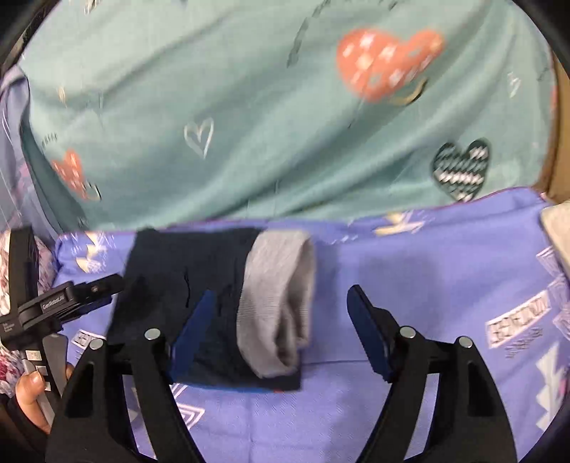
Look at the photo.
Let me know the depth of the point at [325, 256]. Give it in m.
0.255

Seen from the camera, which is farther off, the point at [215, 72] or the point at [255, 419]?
point at [215, 72]

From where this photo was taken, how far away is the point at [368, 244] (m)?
0.249

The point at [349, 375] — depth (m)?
0.166

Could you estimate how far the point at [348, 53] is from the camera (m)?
0.180

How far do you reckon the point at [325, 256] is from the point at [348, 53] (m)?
0.245

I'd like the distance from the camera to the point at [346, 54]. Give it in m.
0.181

